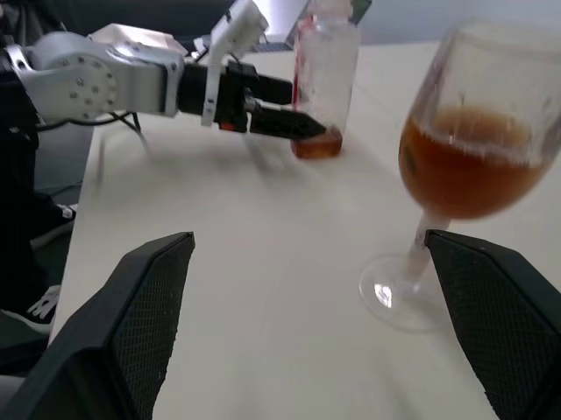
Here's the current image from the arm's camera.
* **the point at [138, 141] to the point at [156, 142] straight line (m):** 0.021
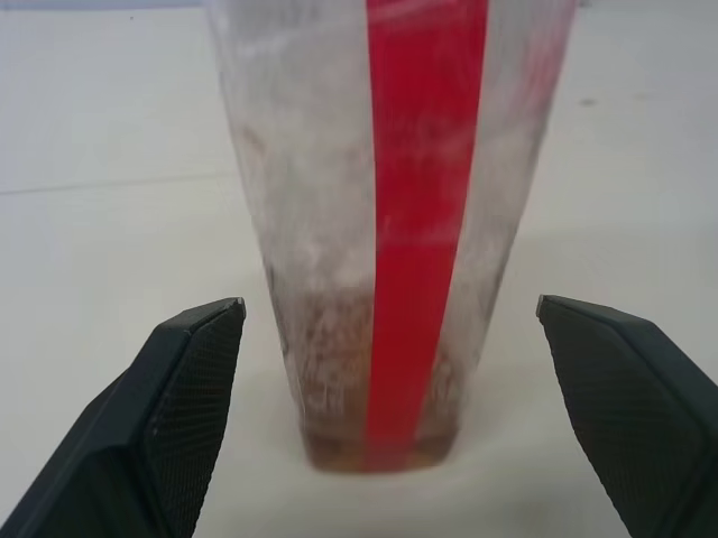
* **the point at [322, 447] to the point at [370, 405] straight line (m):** 0.020
